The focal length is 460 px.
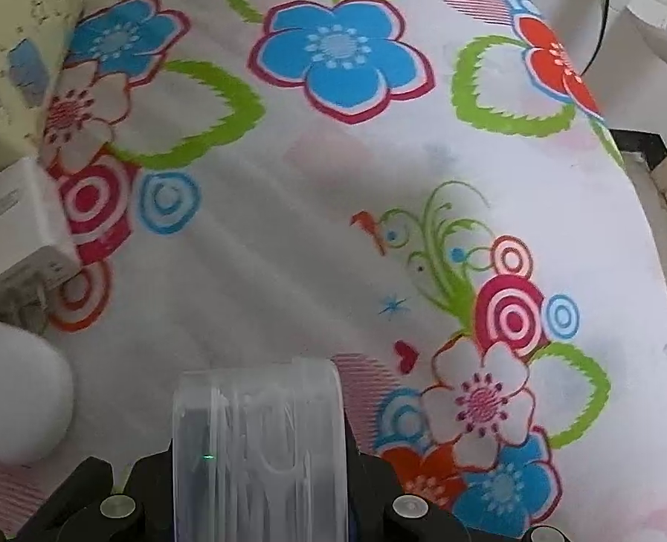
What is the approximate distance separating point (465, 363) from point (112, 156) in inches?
6.20

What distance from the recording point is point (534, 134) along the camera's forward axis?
0.595 feet

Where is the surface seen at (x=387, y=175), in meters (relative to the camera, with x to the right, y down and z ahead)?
(0.021, -0.036, 0.169)

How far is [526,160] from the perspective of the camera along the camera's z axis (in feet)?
0.58

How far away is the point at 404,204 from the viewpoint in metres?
0.17

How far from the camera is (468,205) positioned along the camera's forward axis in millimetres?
167

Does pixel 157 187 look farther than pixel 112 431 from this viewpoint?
Yes

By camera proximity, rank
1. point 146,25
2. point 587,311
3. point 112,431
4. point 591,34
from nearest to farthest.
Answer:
point 112,431, point 587,311, point 146,25, point 591,34

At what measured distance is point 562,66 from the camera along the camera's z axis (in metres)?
0.20

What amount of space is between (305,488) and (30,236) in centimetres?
12.4

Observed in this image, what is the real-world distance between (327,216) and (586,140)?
12.9 cm

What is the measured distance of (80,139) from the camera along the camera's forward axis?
0.568 feet

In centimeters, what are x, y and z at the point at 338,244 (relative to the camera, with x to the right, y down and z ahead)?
(0.2, -0.9, 15.9)

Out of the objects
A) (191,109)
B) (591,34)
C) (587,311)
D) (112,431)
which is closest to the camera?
(112,431)

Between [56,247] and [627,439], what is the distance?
0.714 ft

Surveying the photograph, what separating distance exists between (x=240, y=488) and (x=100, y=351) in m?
0.10

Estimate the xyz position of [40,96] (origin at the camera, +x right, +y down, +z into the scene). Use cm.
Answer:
(-12.7, -8.2, 16.4)

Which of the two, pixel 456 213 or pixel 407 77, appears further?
pixel 407 77

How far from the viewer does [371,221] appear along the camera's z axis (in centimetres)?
16.2

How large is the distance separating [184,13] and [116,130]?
81 mm

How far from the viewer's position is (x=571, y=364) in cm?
14.7

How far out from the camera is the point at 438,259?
15.8 centimetres
